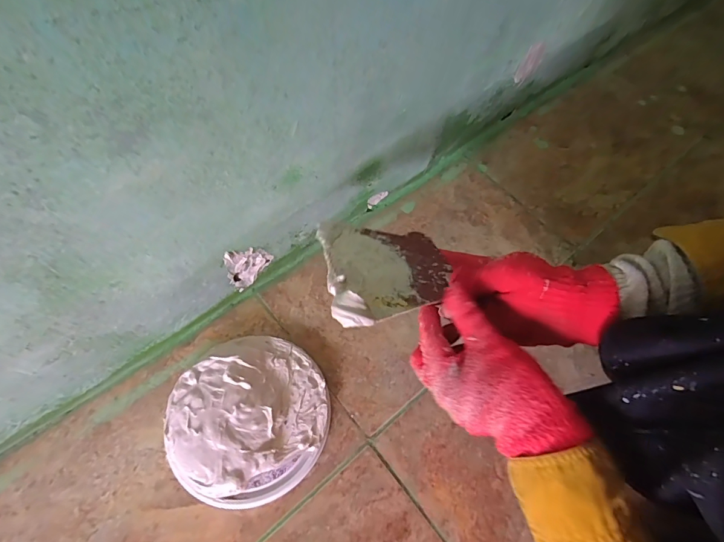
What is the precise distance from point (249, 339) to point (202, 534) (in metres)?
0.198

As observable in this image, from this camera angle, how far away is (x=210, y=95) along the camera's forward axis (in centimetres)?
27.2

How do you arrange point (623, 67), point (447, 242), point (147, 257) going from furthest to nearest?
point (623, 67), point (447, 242), point (147, 257)

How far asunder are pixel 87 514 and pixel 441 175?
614mm

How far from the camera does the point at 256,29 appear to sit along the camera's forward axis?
26.0cm

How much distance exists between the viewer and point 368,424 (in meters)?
0.436

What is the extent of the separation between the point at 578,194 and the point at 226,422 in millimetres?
602

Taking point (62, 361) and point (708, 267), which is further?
point (62, 361)

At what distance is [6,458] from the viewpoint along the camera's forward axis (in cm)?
40.3

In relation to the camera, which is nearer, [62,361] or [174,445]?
[62,361]

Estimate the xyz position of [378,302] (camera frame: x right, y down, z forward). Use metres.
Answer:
(0.013, 0.025, 0.312)

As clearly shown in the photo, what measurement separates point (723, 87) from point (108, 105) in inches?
41.64

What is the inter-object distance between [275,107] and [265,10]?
0.074 metres

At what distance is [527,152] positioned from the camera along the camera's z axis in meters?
0.642

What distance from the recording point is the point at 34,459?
0.403 meters

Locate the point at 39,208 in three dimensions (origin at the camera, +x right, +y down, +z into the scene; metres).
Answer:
(-0.211, -0.041, 0.250)

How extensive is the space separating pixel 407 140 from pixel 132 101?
339mm

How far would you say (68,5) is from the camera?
19.0 cm

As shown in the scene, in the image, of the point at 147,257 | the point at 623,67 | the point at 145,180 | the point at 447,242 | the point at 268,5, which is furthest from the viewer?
the point at 623,67

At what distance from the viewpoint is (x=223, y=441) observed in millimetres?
393

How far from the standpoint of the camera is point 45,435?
41.3 centimetres

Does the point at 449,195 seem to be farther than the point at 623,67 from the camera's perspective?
No

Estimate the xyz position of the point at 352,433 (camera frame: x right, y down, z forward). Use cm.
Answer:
(-1.1, 18.3, 43.0)
